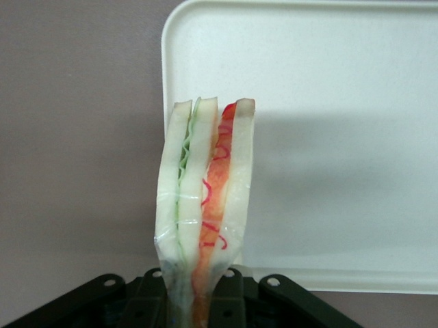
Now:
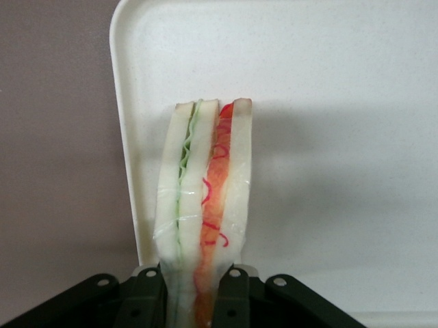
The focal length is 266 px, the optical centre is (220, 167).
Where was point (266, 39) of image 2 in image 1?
[279, 45]
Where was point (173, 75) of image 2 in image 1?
[206, 69]
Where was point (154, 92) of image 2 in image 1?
[190, 82]
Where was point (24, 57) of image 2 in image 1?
[91, 50]
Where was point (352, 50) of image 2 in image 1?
[344, 57]
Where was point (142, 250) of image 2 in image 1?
hidden
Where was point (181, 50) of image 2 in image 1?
[213, 51]
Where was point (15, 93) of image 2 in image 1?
[81, 78]
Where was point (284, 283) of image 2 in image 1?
on the gripper
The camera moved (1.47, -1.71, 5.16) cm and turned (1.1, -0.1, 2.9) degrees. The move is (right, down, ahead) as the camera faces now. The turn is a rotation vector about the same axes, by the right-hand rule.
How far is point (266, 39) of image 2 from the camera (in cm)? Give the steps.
In image 1: (279, 45)
Lens distortion: small
Corrected for the turn = (279, 45) rotated by (-1.1, 0.1, -2.9) degrees = (273, 48)
Disparity in y = 48 − 39 = 9 px, too small to triangulate
Estimated depth ≈ 16.5 cm
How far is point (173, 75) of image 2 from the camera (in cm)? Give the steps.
In image 1: (206, 69)
Lens distortion: small
Corrected for the turn = (206, 69) rotated by (-1.1, 0.1, -2.9) degrees = (202, 76)
Disparity in x = 202 − 173 = 29 px
Pixels from centre = 202 − 220 = -18 px
Depth = (focal length × move right − pixels from centre × move ahead) / disparity = (266 × 1.47 − (-18) × 5.16) / 29 = (391.02 − (-92.88)) / 29 = 483.9 / 29 = 16.7 cm
